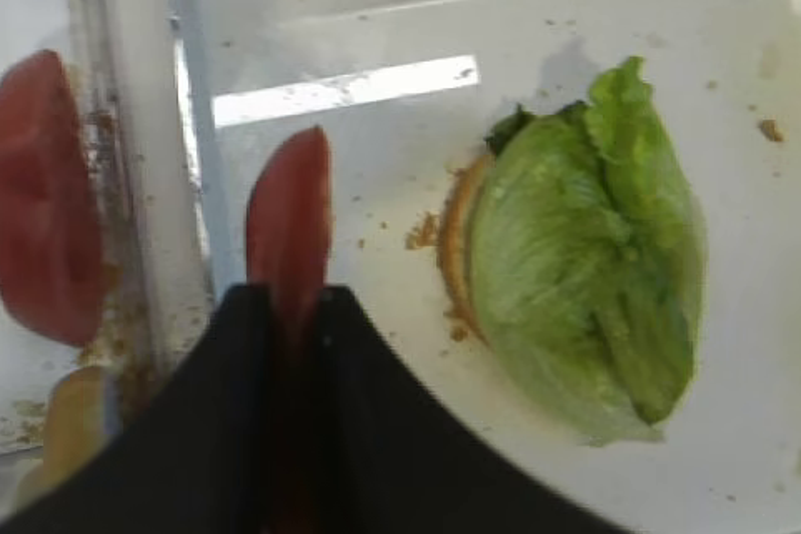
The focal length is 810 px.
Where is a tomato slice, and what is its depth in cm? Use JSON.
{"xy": [44, 228], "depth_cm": 20.8}
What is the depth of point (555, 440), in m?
0.282
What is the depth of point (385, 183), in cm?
28.4
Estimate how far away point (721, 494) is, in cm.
28.6
